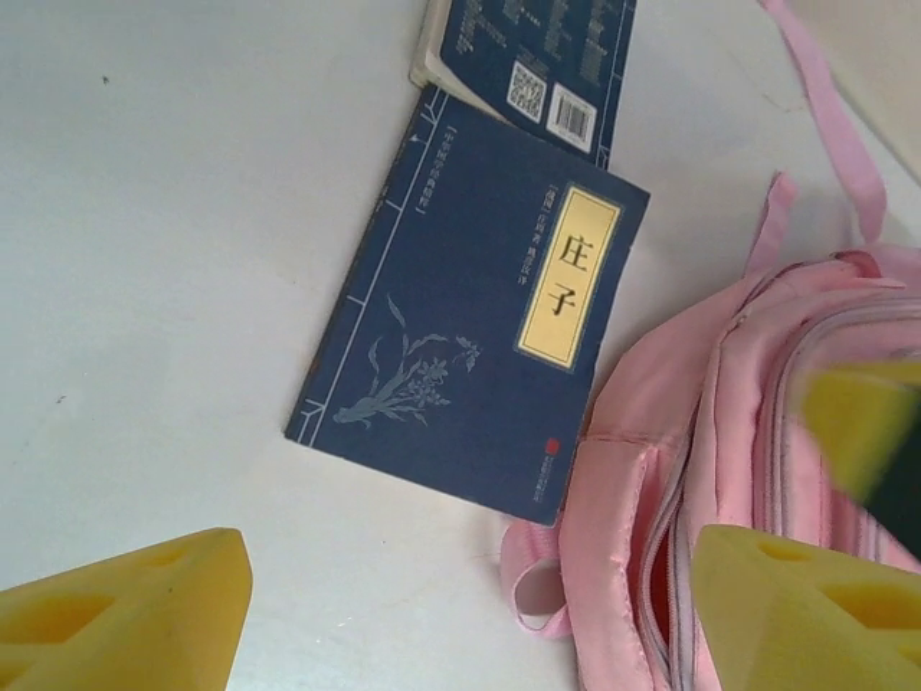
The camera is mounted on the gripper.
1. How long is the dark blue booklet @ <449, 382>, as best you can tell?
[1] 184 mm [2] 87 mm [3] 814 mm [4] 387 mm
[1]
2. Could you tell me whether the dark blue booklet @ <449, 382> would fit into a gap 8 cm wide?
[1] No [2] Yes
[1]
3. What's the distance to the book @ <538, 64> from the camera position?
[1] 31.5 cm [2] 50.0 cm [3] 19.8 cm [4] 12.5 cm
[1]
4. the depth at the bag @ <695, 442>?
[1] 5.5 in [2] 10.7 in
[2]
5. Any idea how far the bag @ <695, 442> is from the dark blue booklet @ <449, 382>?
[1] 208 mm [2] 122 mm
[2]
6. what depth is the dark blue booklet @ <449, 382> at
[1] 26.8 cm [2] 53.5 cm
[1]
